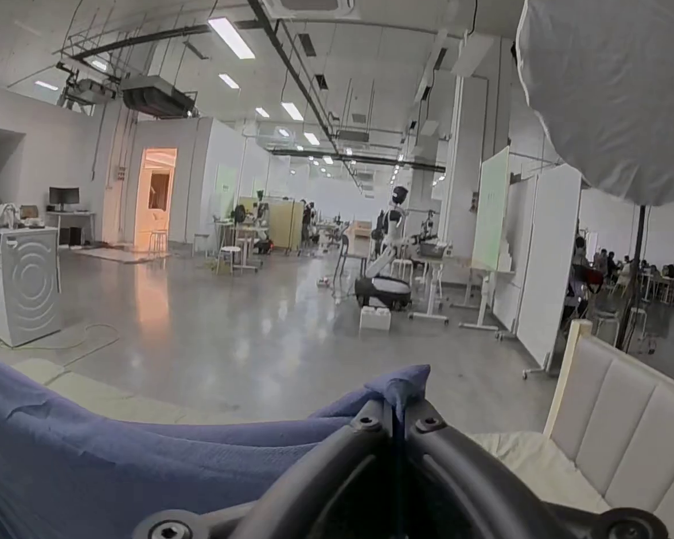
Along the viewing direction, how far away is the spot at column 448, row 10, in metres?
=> 3.414m
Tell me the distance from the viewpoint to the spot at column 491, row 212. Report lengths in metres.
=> 3.513m
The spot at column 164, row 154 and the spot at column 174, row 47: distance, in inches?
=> 96.4in
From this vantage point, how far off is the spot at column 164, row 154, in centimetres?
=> 670.9cm
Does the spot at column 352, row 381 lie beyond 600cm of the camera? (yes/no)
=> no
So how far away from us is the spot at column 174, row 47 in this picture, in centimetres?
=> 561.4cm
